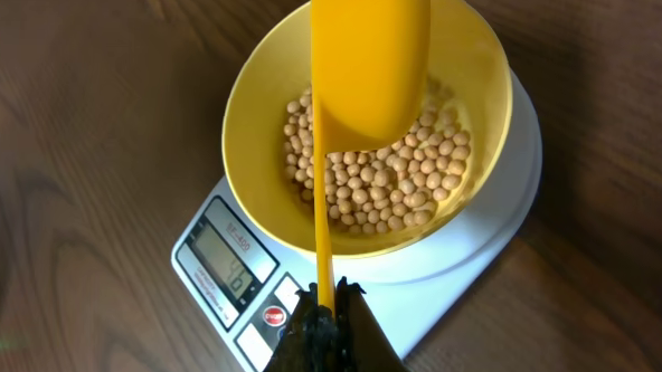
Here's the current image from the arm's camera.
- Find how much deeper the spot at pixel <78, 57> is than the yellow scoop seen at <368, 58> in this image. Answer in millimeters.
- Approx. 279 millimetres.
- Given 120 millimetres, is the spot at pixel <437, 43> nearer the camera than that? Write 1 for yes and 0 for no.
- 0
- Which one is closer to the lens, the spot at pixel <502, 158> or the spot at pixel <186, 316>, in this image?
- The spot at pixel <502, 158>.
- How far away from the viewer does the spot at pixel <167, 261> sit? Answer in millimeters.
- Approx. 262 millimetres.
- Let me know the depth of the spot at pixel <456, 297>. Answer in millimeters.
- Approx. 171 millimetres.
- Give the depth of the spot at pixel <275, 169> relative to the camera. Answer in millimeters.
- Approx. 179 millimetres.
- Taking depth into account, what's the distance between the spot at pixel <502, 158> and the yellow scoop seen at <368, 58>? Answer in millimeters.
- Approx. 95 millimetres.
